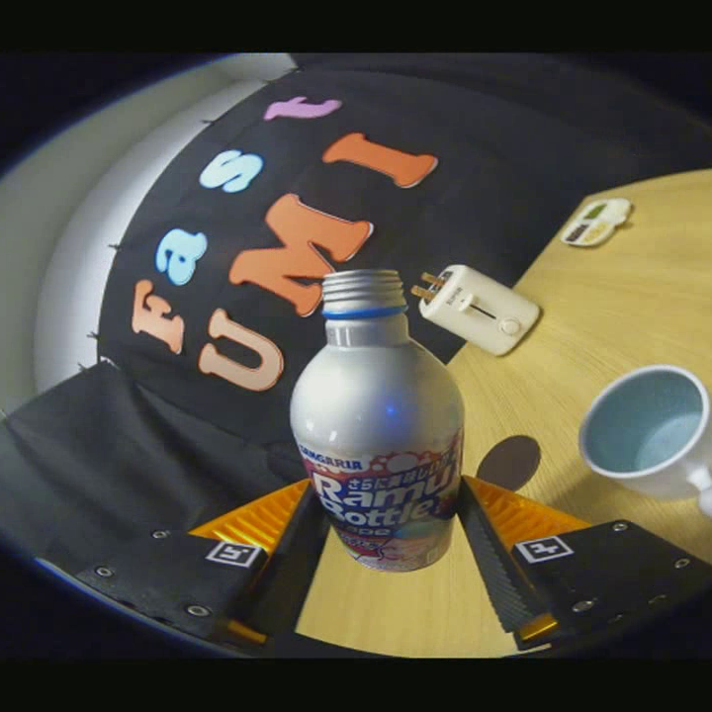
Operator: If the robot picked up the small dark round coaster located at (x=509, y=462), which horizontal direction would it need to carry it to reach the silver bottle?
[A] right [B] left
Robot: B
Operator: In this gripper camera view, is the silver bottle narrow enough to fit between fingers that open to 32 millimeters?
[A] Yes [B] No
Robot: B
Operator: Camera stays still; the cream toaster-like box located at (x=479, y=309) moves. Right or left to be horizontally centred?
[A] left [B] right
Robot: A
Operator: Toward the silver bottle: does the cream toaster-like box located at (x=479, y=309) go closer to the camera or farther from the camera?
[A] farther [B] closer
Robot: B
Operator: in the picture, is the small dark round coaster located at (x=509, y=462) down or up relative to the cream toaster-like box located at (x=479, y=309)?
[A] up [B] down
Robot: B
